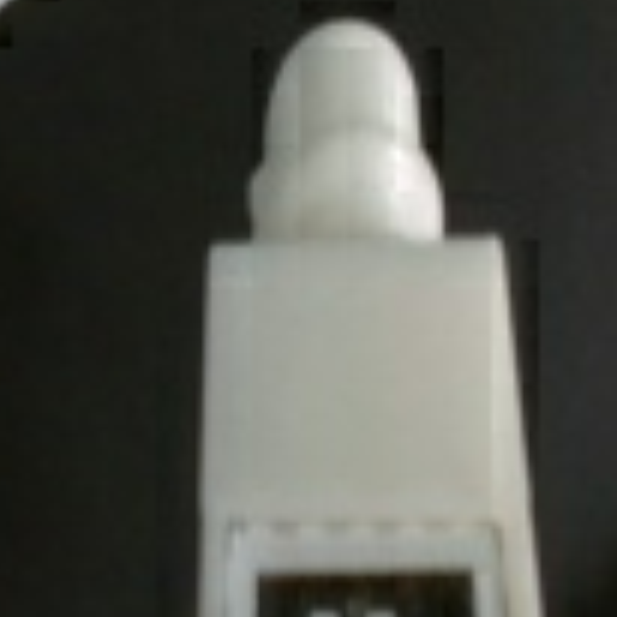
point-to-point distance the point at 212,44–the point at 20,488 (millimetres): 60
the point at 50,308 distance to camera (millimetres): 173
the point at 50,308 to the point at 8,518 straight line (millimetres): 23
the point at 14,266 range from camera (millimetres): 173
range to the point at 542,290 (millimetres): 190
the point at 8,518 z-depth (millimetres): 166
